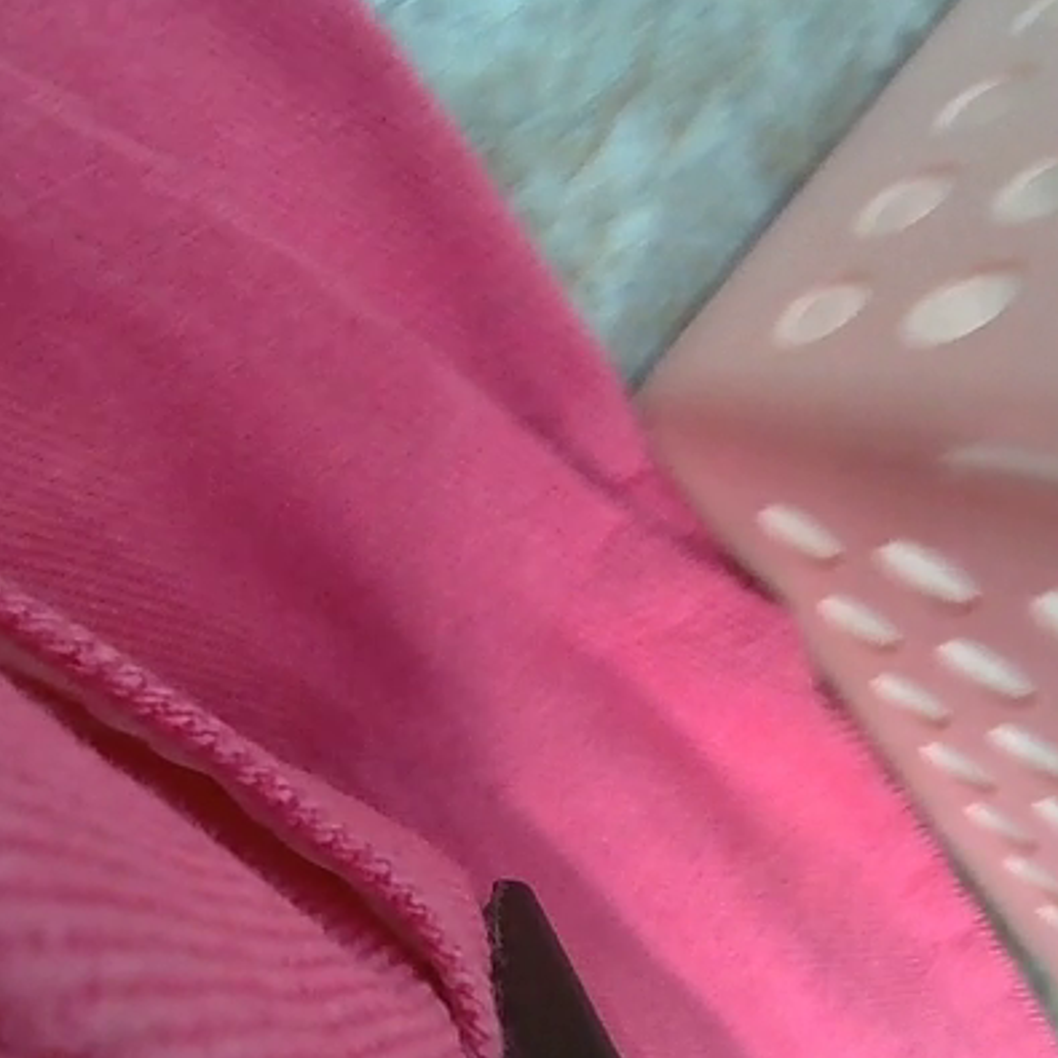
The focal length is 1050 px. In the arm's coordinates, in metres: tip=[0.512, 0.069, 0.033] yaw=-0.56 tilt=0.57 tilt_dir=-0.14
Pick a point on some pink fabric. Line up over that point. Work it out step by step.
Pink fabric: at (148, 569)
Going straight down, the gripper lands at: (358, 838)
Offset right in the image ≈ -0.019 m
Offset up in the image ≈ 0.033 m
Image right, in the arm's axes = (cos(yaw), sin(yaw)) = (cos(-0.56), sin(-0.56)) = (0.847, -0.531)
Image up, in the arm's axes = (-sin(yaw), cos(yaw)) = (0.531, 0.847)
Move = offset right × image right + offset up × image up = -0.019 × (0.847, -0.531) + 0.033 × (0.531, 0.847) = (0.001, 0.038) m
New position = tip + move = (0.512, 0.069) + (0.001, 0.038) = (0.513, 0.107) m
Distance to move = √(0.001² + 0.038²) = 0.038 m
Lined up already (within 0.02 m)? 0.038 ≥ 0.02, so no
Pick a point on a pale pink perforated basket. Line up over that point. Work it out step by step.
Pale pink perforated basket: at (989, 403)
Going straight down, the gripper lands at: (358, 838)
Offset right in the image ≈ 0.036 m
Offset up in the image ≈ 0.048 m
Image right, in the arm's axes = (cos(yaw), sin(yaw)) = (cos(-0.56), sin(-0.56)) = (0.847, -0.531)
Image up, in the arm's axes = (-sin(yaw), cos(yaw)) = (0.531, 0.847)
Move = offset right × image right + offset up × image up = 0.036 × (0.847, -0.531) + 0.048 × (0.531, 0.847) = (0.056, 0.022) m
New position = tip + move = (0.512, 0.069) + (0.056, 0.022) = (0.568, 0.091) m
Distance to move = √(0.056² + 0.022²) = 0.060 m
Lined up already (within 0.02 m)? 0.060 ≥ 0.02, so no
